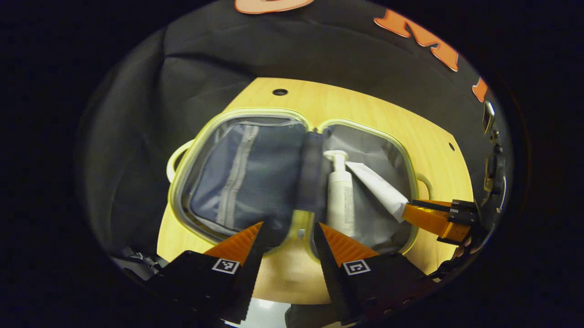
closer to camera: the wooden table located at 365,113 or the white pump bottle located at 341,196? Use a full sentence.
Between the wooden table located at 365,113 and the white pump bottle located at 341,196, the one closer to the camera is the white pump bottle.
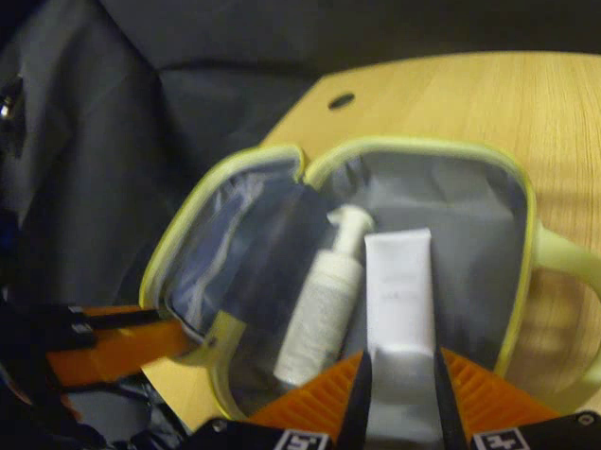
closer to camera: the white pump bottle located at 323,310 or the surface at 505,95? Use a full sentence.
Between the white pump bottle located at 323,310 and the surface at 505,95, the one closer to the camera is the white pump bottle located at 323,310.
